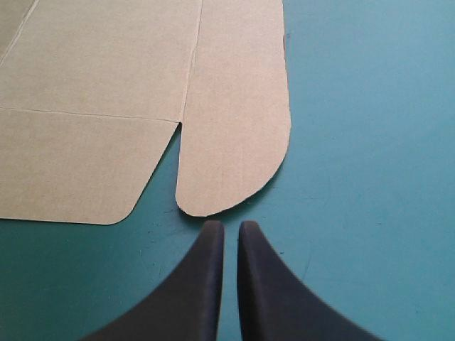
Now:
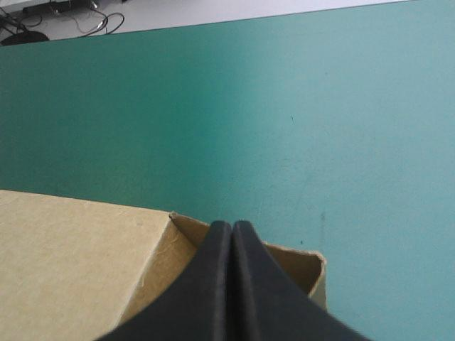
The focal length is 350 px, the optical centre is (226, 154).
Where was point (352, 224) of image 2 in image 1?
[320, 37]
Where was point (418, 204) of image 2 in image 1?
[382, 30]
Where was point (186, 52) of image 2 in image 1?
out of view
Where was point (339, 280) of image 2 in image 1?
[303, 75]
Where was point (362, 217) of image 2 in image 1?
[330, 34]
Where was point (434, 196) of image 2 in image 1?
[397, 26]
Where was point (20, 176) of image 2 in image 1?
out of view
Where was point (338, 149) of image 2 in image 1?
out of view
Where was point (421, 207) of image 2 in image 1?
[385, 32]
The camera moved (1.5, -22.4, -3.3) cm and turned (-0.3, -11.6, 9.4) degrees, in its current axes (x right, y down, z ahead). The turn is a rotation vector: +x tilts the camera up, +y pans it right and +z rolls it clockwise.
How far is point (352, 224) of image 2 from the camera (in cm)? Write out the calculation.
Match in image 1: (320, 37)
Lens distortion: small
With the camera's turn undone = (320, 37) rotated by (0.3, 11.6, -9.4) degrees = (378, 5)
Shift in y = 5 - 224 = -219 px
Pixels from centre = 5 - 154 = -149 px
Depth = (focal length × move down - pixels from centre × move ahead) / shift = (350 × (-22.4) - (-149) × (-3.3)) / (-219) = (-7840 - 491.7) / (-219) = -8331.7 / (-219) = 38.0 cm
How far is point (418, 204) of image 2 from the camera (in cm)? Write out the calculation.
Match in image 1: (382, 30)
Lens distortion: small
With the camera's turn undone = (382, 30) rotated by (0.3, 11.6, -9.4) degrees = (450, -20)
Shift in y = -20 - 204 = -224 px
Pixels from centre = -20 - 154 = -174 px
Depth = (focal length × move down - pixels from centre × move ahead) / shift = (350 × (-22.4) - (-174) × (-3.3)) / (-224) = (-7840 - 574.2) / (-224) = -8414.2 / (-224) = 37.6 cm
